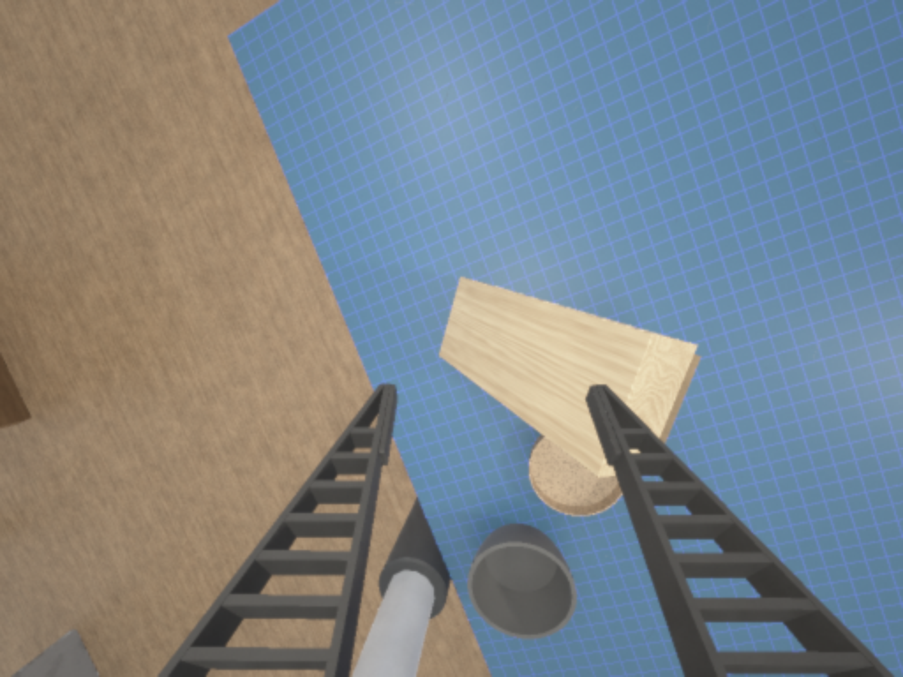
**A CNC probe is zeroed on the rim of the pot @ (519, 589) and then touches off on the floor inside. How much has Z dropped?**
About 4.6 cm

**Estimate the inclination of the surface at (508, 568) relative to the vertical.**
About 90 degrees

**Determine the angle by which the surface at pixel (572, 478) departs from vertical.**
About 90 degrees

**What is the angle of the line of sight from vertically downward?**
About 13 degrees

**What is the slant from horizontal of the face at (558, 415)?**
About 51 degrees

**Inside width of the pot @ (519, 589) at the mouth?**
About 10.8 cm

